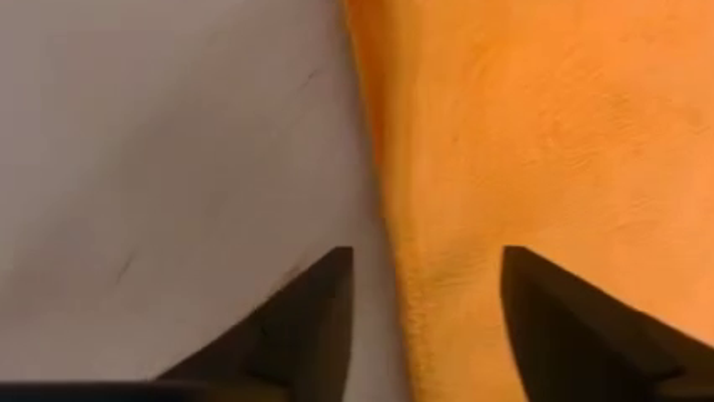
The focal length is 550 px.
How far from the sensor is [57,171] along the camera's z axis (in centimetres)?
11.3

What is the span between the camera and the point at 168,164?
0.12m

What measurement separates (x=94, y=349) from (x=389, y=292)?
66 millimetres

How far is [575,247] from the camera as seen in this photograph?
0.474ft

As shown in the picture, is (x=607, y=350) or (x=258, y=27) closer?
(x=607, y=350)

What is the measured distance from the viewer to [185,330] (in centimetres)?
12.3

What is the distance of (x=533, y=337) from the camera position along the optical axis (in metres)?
0.09

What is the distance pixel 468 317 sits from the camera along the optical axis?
13.5 centimetres

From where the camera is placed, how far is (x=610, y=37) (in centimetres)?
14.1

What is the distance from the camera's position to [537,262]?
0.313ft

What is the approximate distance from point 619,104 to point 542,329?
0.09 metres

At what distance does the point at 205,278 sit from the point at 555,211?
0.294 ft

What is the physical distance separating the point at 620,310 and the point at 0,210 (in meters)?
0.12

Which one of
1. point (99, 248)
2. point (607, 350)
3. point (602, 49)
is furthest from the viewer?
point (602, 49)

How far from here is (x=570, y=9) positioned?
0.14 metres

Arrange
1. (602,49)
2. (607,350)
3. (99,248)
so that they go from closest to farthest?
(607,350)
(99,248)
(602,49)

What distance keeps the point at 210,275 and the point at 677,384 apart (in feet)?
0.31

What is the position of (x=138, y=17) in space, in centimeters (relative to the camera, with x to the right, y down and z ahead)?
(-4.6, -3.9, 11.4)

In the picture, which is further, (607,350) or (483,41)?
(483,41)

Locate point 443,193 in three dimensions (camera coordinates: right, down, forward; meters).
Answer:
(0.021, -0.002, 0.130)

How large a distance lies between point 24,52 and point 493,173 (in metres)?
0.11

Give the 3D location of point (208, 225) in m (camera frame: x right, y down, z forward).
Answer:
(-0.033, 0.005, 0.122)

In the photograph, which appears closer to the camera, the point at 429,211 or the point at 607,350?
the point at 607,350
